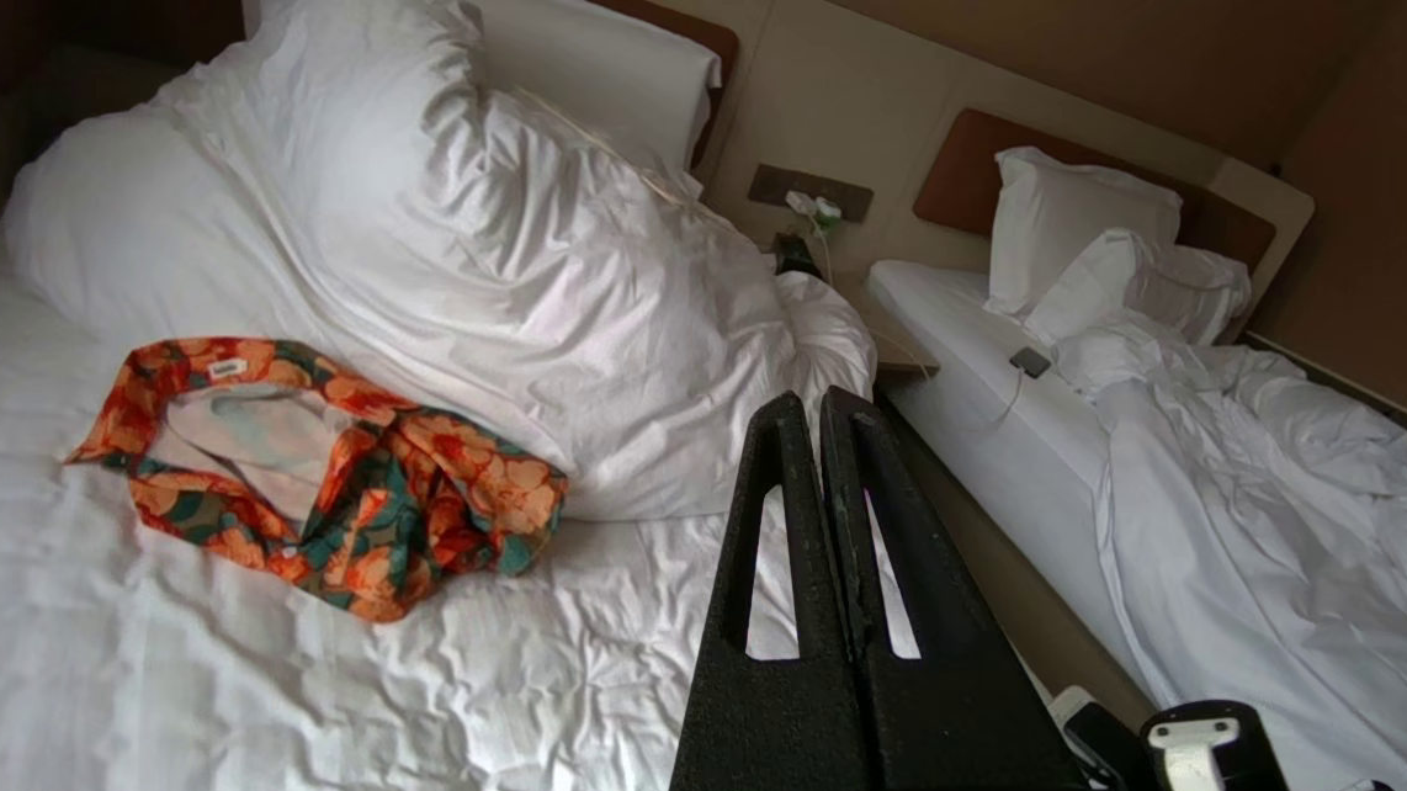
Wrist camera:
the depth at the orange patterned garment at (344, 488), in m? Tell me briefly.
The distance from the camera to the orange patterned garment at (344, 488) is 0.736 m.

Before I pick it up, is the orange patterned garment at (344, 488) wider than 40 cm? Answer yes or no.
no

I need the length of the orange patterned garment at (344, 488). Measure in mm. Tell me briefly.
The longest measurement of the orange patterned garment at (344, 488) is around 440 mm.

